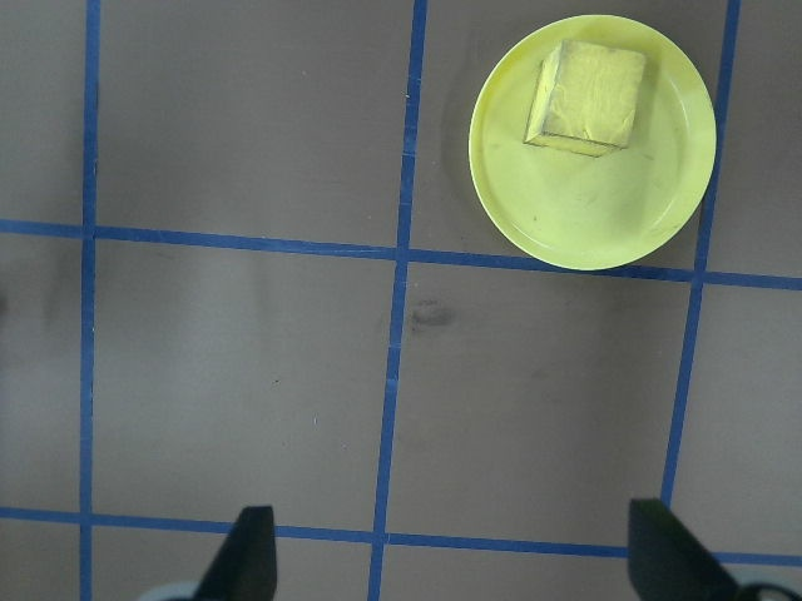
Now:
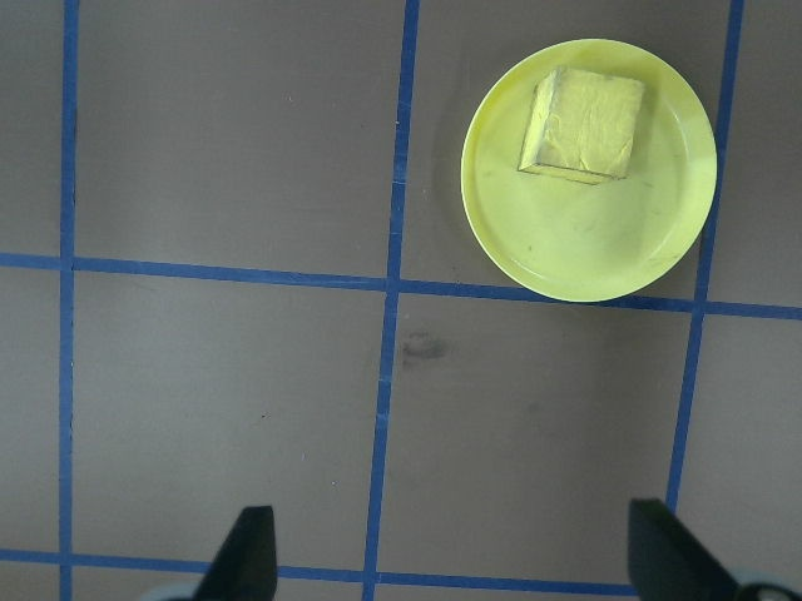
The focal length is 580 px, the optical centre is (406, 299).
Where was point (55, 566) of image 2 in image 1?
[76, 526]
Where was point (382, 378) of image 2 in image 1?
[392, 345]
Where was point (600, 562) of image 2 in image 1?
[602, 525]
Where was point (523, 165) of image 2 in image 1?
[529, 137]
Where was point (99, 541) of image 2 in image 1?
[118, 501]
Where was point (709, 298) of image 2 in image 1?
[708, 268]
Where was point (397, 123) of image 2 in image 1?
[408, 96]
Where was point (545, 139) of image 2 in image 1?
[551, 109]
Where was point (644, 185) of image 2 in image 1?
[646, 158]
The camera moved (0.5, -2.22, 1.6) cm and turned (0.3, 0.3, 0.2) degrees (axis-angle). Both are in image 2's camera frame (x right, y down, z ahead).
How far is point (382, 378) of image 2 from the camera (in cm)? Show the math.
Match in image 1: (392, 345)
Lens distortion: small
Without the rotation = (392, 345) rotated by (-0.3, -0.3, -0.2) degrees = (389, 348)
Shift in y = 348 − 378 = -30 px
Pixels from centre = 348 − 299 = 49 px
Depth = (focal length × move down − pixels from centre × move ahead) / shift = (580 × (-2.22) − 49 × 1.6) / (-30) = (-1287.6 − 78.4) / (-30) = -1366 / (-30) = 45.5 cm
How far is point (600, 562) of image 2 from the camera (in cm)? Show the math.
Match in image 1: (602, 525)
Lens distortion: small
Without the rotation = (602, 525) rotated by (-0.3, -0.3, -0.2) degrees = (600, 527)
Shift in y = 527 − 562 = -35 px
Pixels from centre = 527 − 299 = 228 px
Depth = (focal length × move down − pixels from centre × move ahead) / shift = (580 × (-2.22) − 228 × 1.6) / (-35) = (-1287.6 − 364.8) / (-35) = -1652.4 / (-35) = 47.2 cm
